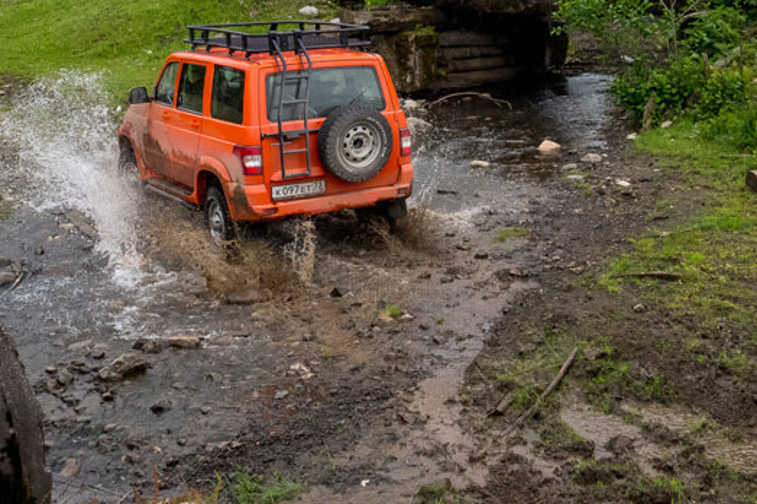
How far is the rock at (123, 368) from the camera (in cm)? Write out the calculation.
Opposite edges: (97, 376), (146, 358)
Physical size ≈ 38.6 cm
Size in pixels = √((146 − 97)² + (376 − 358)²) = 52 px
Focal length ≈ 950 px
Distance from the camera = focal length × physical size ÷ size in pixels = 950 × 38.6 ÷ 52 = 705.2 cm
